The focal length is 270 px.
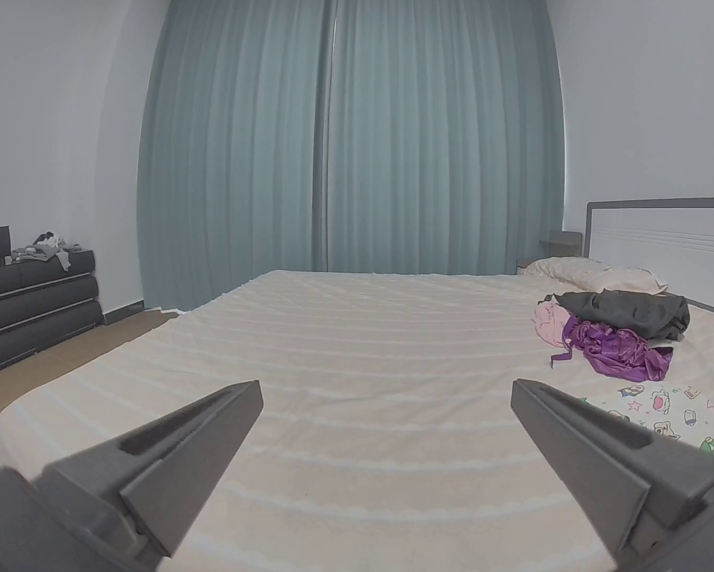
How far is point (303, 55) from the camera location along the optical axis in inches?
59.12

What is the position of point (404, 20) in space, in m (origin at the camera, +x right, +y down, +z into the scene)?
(0.293, -1.869, 1.388)

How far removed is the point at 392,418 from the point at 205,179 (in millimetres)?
1998

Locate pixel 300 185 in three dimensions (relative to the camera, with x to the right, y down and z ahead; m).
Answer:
(-0.375, -0.644, 1.706)

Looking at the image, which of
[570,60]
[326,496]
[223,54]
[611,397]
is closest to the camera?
[326,496]

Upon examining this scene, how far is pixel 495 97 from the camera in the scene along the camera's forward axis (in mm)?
1454

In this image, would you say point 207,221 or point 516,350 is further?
point 207,221

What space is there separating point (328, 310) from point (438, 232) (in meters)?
1.06

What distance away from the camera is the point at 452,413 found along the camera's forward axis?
0.42 metres

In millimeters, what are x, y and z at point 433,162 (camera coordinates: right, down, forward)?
(484, -790, 1605)

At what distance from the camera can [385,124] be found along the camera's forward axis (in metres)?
1.58

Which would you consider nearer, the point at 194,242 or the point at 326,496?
the point at 326,496

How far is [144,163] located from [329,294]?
1994 millimetres

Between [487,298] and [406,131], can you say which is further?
[406,131]

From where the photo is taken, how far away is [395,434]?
1.274 ft

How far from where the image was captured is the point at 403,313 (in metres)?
0.90

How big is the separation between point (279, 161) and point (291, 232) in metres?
0.48

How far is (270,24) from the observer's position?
1.46 m

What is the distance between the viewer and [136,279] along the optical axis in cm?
195.4

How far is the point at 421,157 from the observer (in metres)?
1.61

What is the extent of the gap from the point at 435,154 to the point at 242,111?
1.37 meters

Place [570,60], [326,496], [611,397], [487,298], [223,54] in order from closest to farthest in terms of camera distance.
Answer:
[326,496], [611,397], [487,298], [570,60], [223,54]

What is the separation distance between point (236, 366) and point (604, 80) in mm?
2237
